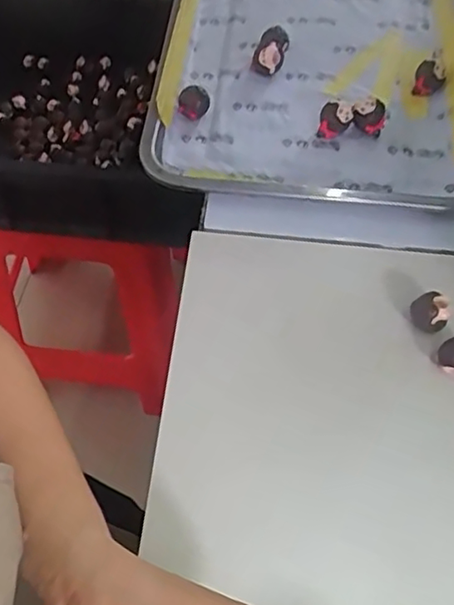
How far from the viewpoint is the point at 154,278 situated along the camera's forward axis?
2.856 feet

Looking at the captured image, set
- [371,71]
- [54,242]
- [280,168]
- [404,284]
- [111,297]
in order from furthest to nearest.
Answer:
[111,297] > [54,242] > [371,71] > [280,168] > [404,284]

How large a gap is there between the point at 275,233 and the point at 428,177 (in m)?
0.130

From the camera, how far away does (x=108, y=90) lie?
1.017 m

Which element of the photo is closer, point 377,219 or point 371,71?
point 377,219

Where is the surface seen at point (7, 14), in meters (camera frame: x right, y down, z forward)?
(-0.365, -0.473, 1.032)

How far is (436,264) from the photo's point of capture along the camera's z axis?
464mm

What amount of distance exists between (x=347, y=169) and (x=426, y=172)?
6.1cm

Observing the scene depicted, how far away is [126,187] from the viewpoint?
29.40 inches

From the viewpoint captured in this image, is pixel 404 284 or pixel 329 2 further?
pixel 329 2

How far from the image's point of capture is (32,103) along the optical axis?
97.5cm

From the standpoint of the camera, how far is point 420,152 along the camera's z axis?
1.726 feet

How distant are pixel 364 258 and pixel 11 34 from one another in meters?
0.837

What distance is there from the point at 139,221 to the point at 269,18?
27.4 centimetres

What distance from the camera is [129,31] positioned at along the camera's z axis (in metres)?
1.030

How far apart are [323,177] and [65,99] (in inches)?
24.53

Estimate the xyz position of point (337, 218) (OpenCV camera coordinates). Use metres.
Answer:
(0.078, -0.059, 0.467)

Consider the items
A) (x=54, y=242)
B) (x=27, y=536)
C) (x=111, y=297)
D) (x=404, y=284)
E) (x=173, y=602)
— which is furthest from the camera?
(x=111, y=297)

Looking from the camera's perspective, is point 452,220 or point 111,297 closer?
point 452,220

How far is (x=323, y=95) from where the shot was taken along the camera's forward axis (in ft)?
1.823

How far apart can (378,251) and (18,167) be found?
48.4 cm

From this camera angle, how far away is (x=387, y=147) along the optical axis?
1.728ft

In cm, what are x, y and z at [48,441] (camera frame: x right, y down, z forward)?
(-9.7, 7.6, 32.2)
